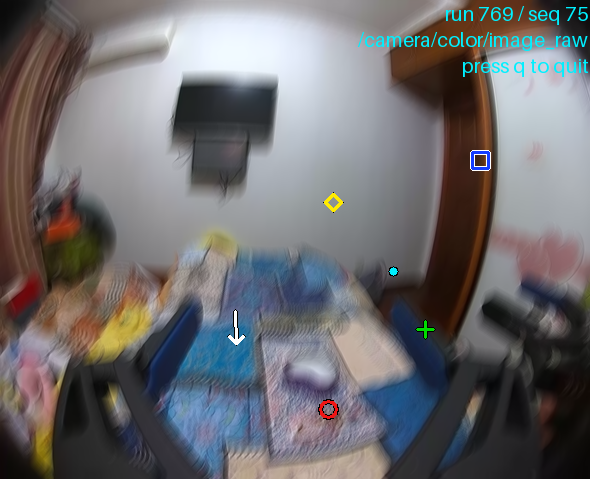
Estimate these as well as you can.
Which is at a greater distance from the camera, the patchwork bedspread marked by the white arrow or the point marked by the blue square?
The point marked by the blue square
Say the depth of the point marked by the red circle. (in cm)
29.7 cm
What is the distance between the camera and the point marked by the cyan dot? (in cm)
216.1 cm
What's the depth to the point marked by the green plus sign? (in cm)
8.2 cm
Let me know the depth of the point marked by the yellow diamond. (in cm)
181.2 cm
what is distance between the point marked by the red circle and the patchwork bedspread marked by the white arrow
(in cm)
27.1 cm
